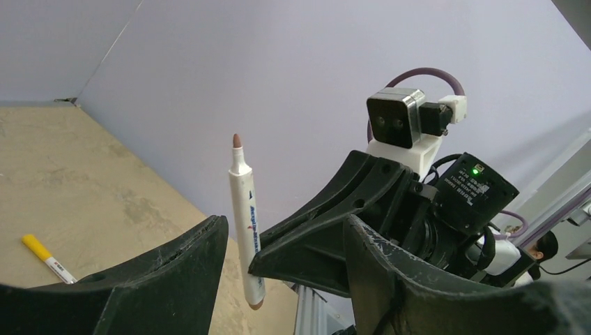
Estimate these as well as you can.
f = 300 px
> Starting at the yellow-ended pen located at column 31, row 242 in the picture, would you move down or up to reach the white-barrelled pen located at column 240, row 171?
up
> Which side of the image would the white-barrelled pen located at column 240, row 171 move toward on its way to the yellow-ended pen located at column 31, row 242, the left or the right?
left
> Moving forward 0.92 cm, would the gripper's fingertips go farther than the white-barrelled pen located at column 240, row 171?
no
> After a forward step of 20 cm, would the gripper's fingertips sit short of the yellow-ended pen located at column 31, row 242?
no
